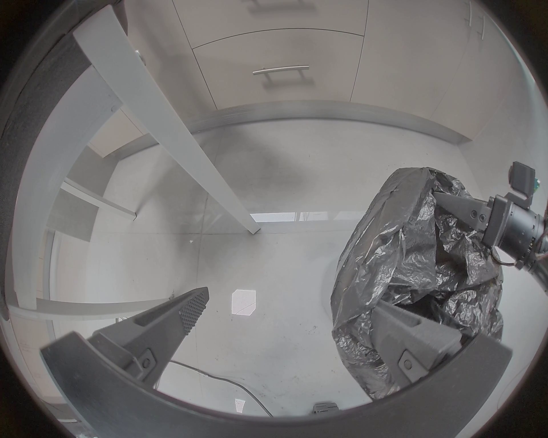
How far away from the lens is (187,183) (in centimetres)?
46.9

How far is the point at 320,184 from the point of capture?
413mm

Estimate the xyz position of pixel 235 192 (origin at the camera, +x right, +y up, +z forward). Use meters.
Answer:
(-0.114, 0.077, 0.433)

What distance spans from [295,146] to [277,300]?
46.6 centimetres

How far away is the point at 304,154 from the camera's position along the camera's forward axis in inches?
18.03

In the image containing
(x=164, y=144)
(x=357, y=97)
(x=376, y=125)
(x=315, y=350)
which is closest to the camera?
(x=164, y=144)

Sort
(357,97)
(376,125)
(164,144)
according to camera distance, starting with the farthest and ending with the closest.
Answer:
1. (376,125)
2. (357,97)
3. (164,144)

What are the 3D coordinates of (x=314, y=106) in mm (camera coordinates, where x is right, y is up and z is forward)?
(152, 425, 470)

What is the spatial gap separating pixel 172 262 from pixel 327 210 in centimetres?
46.5

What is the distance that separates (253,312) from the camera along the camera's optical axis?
313mm

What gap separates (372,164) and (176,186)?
26.98 inches

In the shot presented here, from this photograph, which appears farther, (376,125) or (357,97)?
(376,125)

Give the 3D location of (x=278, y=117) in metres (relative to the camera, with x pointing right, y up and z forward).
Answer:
(0.020, 0.408, 0.532)

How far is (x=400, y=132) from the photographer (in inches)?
18.58

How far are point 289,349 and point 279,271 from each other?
0.191 m

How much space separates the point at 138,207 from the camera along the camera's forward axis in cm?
46.2

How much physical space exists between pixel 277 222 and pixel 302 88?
1.382ft

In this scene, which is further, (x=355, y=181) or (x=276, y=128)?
(x=276, y=128)

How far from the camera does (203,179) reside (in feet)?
0.517

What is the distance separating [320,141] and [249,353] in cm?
66.4

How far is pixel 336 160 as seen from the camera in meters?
0.438

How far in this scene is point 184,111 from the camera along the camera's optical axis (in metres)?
0.417

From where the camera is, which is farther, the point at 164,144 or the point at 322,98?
the point at 322,98
